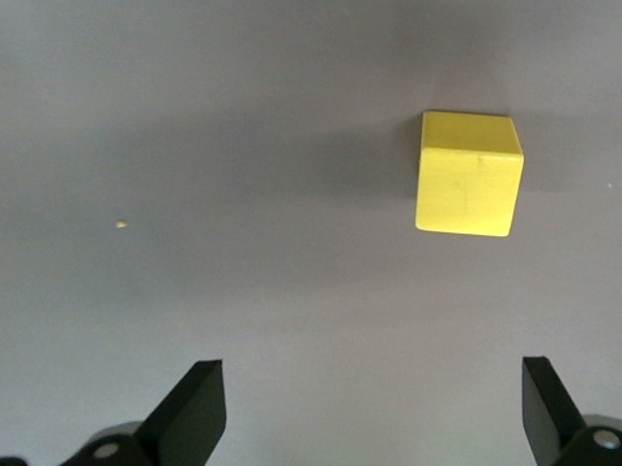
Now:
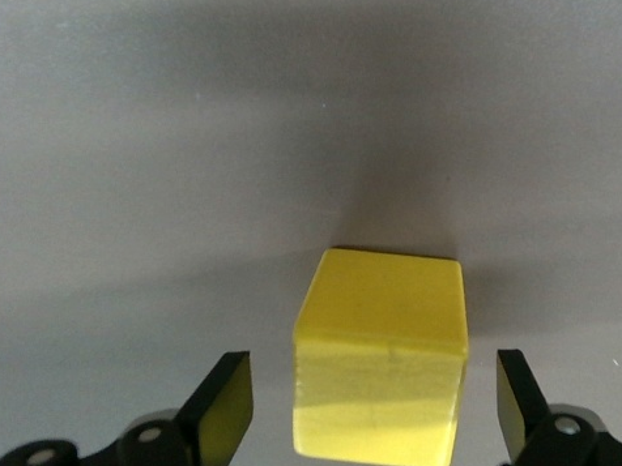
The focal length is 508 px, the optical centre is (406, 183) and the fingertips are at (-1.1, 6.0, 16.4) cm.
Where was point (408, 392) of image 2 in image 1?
[488, 186]
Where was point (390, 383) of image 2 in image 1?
[477, 180]
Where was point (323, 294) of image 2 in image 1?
[433, 132]
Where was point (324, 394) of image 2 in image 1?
[437, 189]
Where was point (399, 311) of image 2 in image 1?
[480, 140]
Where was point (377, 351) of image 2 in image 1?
[471, 159]
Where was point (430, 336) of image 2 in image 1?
[501, 151]
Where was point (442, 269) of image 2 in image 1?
[501, 121]
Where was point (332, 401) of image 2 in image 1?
[442, 193]
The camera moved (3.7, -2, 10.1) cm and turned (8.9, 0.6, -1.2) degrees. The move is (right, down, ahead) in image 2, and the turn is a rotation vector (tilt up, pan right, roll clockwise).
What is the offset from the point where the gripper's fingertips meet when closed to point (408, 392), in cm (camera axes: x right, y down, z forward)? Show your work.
Same point in image 1: (488, 186)
Lens distortion: small
With the camera's turn undone = (488, 186) rotated by (-8.9, -0.6, 1.2) degrees = (483, 267)
Shift in y = 267 - 392 = -125 px
Pixels from centre = 267 - 183 = 84 px
Depth = (focal length * move down - pixels from centre * move ahead) / shift = (508 * (-2) - 84 * 10.1) / (-125) = (-1016 - 848.4) / (-125) = -1864.4 / (-125) = 14.9 cm
Right of the camera = (x - centre x) * depth / focal length = (408 - 406) * 14.9 / 508 = 0.1 cm
Down from the camera = (y - centre y) * depth / focal length = (392 - 183) * 14.9 / 508 = 6.1 cm
From the fingertips = (right, down, depth) - fingertips = (0.1, 6.1, 14.9) - (-1.1, 6.0, 16.4) = (1.2, 0.1, -1.5) cm
Between the fingers? yes
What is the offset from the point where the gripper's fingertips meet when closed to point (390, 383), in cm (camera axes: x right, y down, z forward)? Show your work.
Same point in image 1: (477, 180)
Lens distortion: small
With the camera's turn undone = (477, 180) rotated by (-8.9, -0.6, 1.2) degrees = (472, 261)
Shift in y = 261 - 383 = -122 px
Pixels from centre = 261 - 183 = 78 px
Depth = (focal length * move down - pixels from centre * move ahead) / shift = (508 * (-2) - 78 * 10.1) / (-122) = (-1016 - 787.8) / (-122) = -1803.8 / (-122) = 14.8 cm
Right of the camera = (x - centre x) * depth / focal length = (390 - 406) * 14.8 / 508 = -0.5 cm
Down from the camera = (y - centre y) * depth / focal length = (383 - 183) * 14.8 / 508 = 5.8 cm
From the fingertips = (right, down, depth) - fingertips = (-0.5, 5.8, 14.8) - (-1.1, 6.0, 16.4) = (0.6, -0.2, -1.6) cm
Between the fingers? yes
